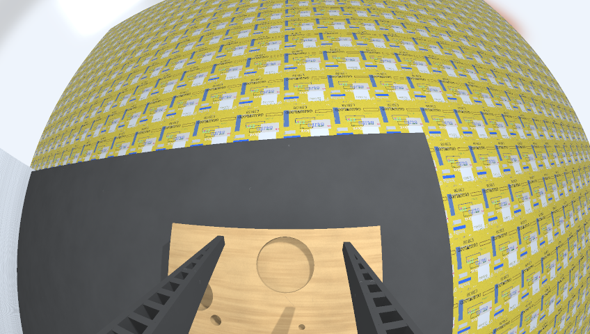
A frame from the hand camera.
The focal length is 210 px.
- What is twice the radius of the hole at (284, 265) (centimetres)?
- 5.2 cm.
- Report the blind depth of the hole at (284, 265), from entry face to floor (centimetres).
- 0.5 cm.
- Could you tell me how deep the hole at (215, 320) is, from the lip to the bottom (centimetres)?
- 1.6 cm.
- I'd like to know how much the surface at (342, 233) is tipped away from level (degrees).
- 0 deg.
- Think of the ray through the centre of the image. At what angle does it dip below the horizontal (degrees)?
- 66 deg.
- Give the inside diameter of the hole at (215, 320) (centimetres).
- 1.2 cm.
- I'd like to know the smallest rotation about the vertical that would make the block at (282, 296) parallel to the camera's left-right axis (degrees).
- 0 deg.
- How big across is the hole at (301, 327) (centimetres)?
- 0.6 cm.
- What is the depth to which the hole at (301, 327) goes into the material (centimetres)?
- 0.4 cm.
